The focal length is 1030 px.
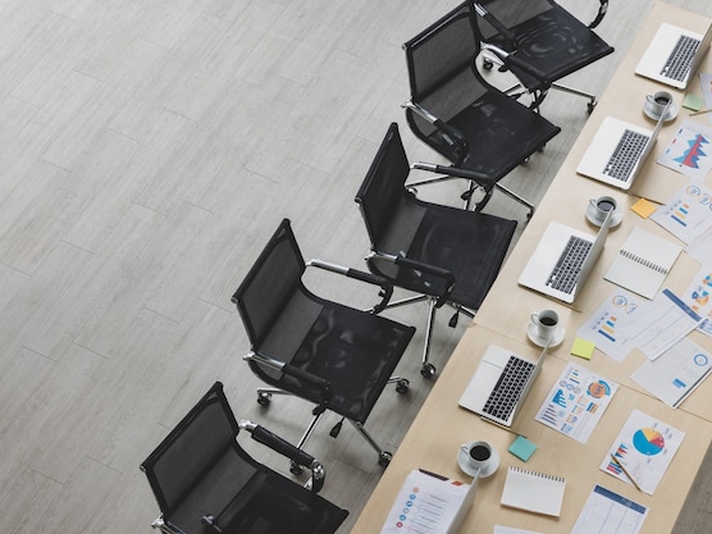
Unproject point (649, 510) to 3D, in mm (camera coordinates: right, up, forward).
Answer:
(1082, -896, 3802)

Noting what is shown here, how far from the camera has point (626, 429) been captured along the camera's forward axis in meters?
4.02

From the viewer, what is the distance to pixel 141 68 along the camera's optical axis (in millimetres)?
6387

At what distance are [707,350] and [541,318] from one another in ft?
2.29

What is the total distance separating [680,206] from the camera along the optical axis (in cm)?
466

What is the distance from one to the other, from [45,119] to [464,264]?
9.24ft

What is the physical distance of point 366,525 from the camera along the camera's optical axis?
12.6 feet

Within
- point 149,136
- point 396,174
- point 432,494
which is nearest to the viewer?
point 432,494

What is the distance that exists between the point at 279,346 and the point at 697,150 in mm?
2161

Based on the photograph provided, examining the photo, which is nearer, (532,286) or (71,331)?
(532,286)

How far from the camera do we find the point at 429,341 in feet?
16.4

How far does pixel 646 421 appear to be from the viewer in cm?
403

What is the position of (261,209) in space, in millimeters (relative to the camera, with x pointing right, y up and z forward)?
(-523, 320, 5749)

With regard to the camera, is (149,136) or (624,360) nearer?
(624,360)

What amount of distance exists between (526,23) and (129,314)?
2.74m

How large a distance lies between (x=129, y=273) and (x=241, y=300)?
1481 mm

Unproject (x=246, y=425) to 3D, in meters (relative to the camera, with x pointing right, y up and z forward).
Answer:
(-0.45, -0.65, 4.23)

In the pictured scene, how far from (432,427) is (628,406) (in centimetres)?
78

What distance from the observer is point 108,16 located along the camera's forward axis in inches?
263

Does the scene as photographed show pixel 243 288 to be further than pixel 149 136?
No

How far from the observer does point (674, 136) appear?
4932mm

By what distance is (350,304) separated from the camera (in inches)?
211

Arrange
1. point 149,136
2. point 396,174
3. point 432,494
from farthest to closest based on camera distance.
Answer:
point 149,136 > point 396,174 > point 432,494
